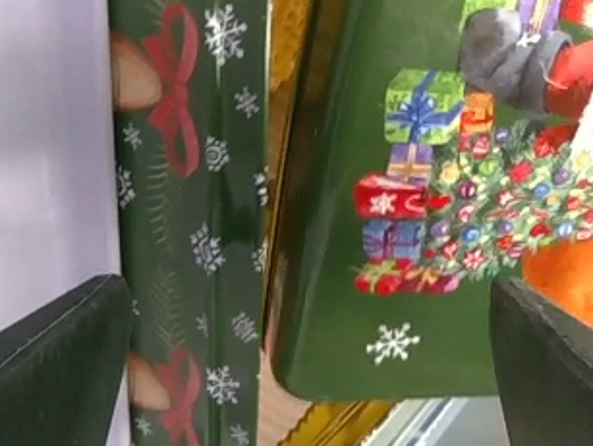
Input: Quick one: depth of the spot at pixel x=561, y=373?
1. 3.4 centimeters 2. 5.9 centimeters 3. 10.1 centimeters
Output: 3. 10.1 centimeters
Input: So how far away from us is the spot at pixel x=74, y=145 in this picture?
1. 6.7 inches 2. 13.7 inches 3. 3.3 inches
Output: 1. 6.7 inches
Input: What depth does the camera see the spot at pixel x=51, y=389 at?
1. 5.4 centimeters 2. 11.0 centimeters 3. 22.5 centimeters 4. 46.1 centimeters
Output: 2. 11.0 centimeters
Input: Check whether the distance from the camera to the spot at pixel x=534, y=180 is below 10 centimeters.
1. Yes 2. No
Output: 2. No
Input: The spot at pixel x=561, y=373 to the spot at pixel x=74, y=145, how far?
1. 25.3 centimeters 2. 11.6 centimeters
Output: 2. 11.6 centimeters
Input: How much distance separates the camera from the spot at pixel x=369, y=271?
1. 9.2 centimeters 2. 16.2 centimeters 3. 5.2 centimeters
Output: 2. 16.2 centimeters
